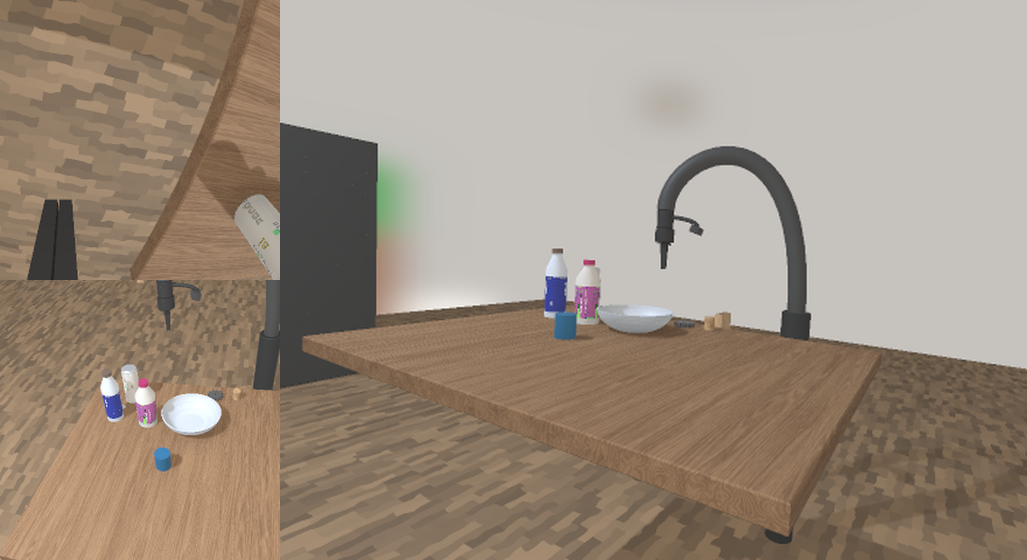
The photo places the can near (x=275, y=244) at a depth of twenty-nine centimetres.
From the viewpoint of this photo, the spot at pixel (x=218, y=27) is one hundred one centimetres away.
The depth at the spot at pixel (x=228, y=128) is thirty-one centimetres.
The spot at pixel (x=23, y=59) appears at a camera distance of eighty-nine centimetres.
Going straight from the can near (x=275, y=244) to the spot at pixel (x=23, y=59) covers ninety centimetres.
From the lens, the spot at pixel (x=113, y=33) is about ninety-three centimetres away.
Judging by eye, the spot at pixel (x=80, y=87) is ninety-nine centimetres from the camera.
